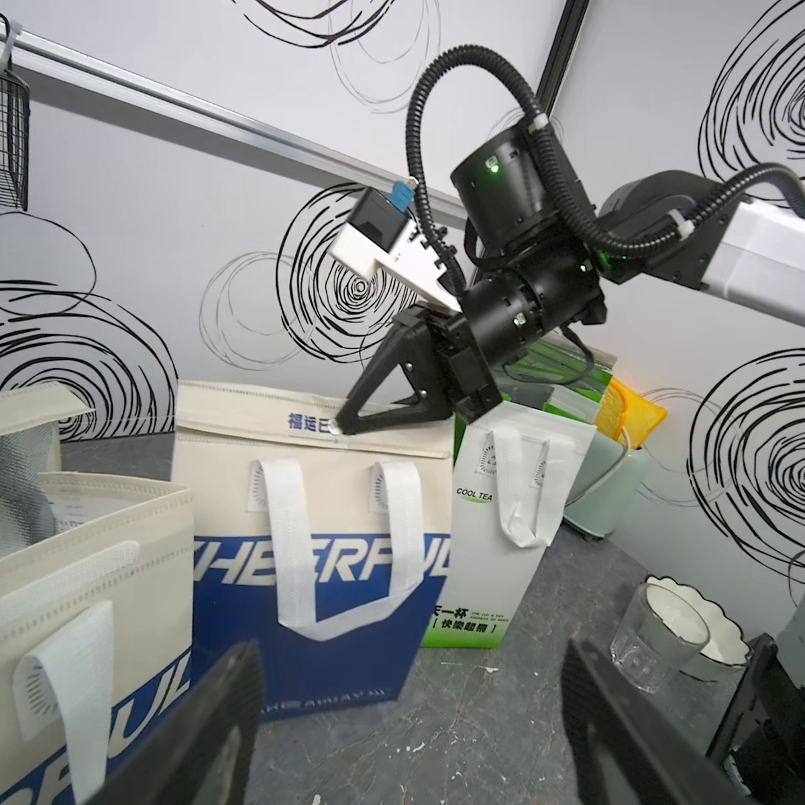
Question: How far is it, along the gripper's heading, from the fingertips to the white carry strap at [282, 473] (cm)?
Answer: 17.6 centimetres.

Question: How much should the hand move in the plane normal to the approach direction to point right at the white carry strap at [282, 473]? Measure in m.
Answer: 0.081 metres left / 0.077 metres down.

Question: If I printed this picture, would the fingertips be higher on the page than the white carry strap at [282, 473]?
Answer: No.

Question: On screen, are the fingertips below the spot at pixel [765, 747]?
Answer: No.

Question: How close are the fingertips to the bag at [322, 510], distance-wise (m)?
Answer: 0.221 metres.

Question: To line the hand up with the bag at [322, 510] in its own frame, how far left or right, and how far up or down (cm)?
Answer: 6.0 centimetres left / 11.0 centimetres down.

